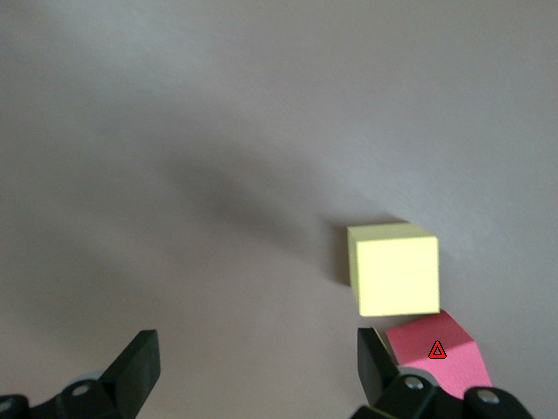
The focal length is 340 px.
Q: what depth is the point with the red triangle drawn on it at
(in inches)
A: Around 10.8 in.
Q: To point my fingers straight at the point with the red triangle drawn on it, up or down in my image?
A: Down.
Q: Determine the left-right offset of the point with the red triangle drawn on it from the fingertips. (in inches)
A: 5.5 in right.
